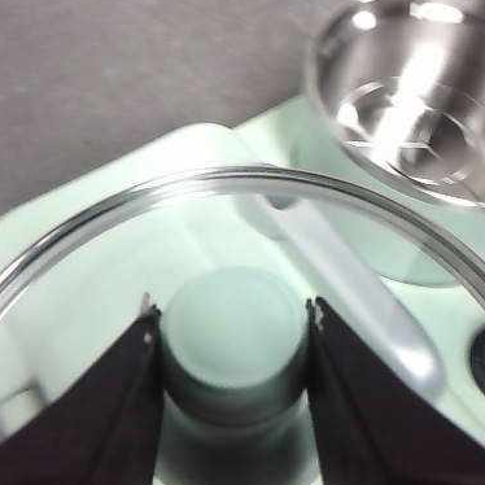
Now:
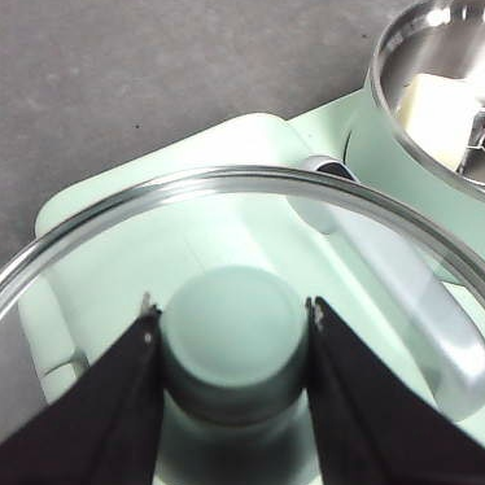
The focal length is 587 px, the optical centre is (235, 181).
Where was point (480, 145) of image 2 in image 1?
[425, 144]
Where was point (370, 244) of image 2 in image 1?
[315, 249]
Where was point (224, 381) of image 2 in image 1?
moved
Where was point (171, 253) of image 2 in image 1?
[122, 271]
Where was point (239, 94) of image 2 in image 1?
[189, 103]
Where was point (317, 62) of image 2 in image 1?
[265, 67]
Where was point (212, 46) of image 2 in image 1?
[160, 56]
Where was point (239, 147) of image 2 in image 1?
[186, 159]
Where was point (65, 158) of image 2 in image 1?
[16, 180]
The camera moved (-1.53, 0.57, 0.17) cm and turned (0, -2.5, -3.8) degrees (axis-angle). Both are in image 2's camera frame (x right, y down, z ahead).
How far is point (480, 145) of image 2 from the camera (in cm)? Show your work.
In image 1: (425, 144)
Lens distortion: small
Without the rotation = (425, 144) rotated by (0, 2.5, 3.8) degrees = (456, 157)
Parallax in x = 456 - 480 = -24 px
Pixels from centre = 456 - 235 = 221 px
Depth = (focal length * move right - pixels from centre * move ahead) / parallax = (587 * (-1.53) - 221 * 0.17) / (-24) = (-898.11 - 37.57) / (-24) = -935.68 / (-24) = 39.0 cm
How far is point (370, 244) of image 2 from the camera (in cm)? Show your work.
In image 1: (315, 249)
Lens distortion: small
Without the rotation = (315, 249) rotated by (0, 2.5, 3.8) degrees = (337, 256)
Parallax in x = 337 - 370 = -33 px
Pixels from centre = 337 - 235 = 102 px
Depth = (focal length * move right - pixels from centre * move ahead) / parallax = (587 * (-1.53) - 102 * 0.17) / (-33) = (-898.11 - 17.34) / (-33) = -915.45 / (-33) = 27.7 cm
